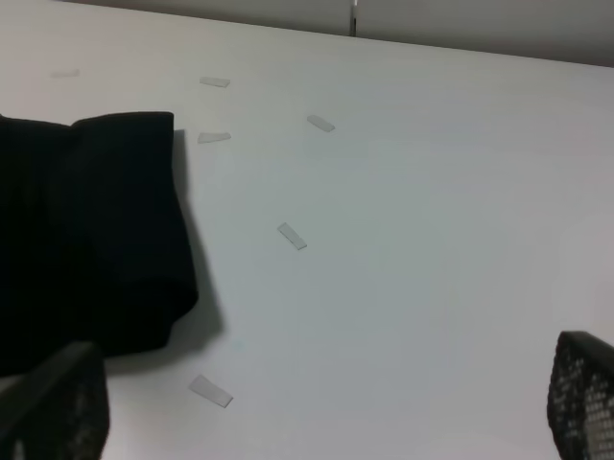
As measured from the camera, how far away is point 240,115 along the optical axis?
56.2 cm

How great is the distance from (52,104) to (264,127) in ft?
0.715

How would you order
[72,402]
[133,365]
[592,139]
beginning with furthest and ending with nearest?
[592,139] → [133,365] → [72,402]

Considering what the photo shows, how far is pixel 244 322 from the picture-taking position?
0.401 m

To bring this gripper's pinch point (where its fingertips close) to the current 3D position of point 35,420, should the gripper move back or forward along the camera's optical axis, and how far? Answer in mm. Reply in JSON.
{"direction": "back", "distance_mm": 29}

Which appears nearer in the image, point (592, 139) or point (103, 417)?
point (103, 417)

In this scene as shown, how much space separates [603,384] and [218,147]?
46.2 centimetres

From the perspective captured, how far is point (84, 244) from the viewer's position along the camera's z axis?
0.407 metres

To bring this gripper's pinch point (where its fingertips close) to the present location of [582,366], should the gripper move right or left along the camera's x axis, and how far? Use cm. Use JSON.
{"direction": "right", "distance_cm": 4.6}

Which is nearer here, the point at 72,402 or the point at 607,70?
the point at 72,402

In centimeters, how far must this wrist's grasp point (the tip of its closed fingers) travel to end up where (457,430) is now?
25.8

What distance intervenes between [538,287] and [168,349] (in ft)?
0.860

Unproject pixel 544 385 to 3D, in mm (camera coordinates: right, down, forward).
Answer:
(150, 95, 365)

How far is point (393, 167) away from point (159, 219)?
0.206m

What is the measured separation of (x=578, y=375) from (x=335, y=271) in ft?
1.057

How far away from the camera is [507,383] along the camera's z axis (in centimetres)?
36.6

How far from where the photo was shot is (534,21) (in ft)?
2.012

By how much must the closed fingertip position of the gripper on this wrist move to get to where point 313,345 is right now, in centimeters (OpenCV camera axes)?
(0.1, 4.4, 26.8)

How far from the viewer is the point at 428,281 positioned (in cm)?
42.1

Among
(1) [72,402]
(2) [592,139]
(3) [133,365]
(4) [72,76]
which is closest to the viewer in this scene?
(1) [72,402]

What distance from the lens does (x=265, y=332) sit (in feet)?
1.297

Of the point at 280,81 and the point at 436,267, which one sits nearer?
the point at 436,267

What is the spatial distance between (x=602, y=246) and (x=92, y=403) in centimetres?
41.9

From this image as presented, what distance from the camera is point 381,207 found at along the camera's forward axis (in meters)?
0.473

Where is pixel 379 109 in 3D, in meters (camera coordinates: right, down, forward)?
(0.072, -0.120, 0.561)

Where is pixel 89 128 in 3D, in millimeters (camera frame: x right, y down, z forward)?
(-181, -88, 490)

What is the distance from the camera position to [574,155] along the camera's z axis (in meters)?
0.506
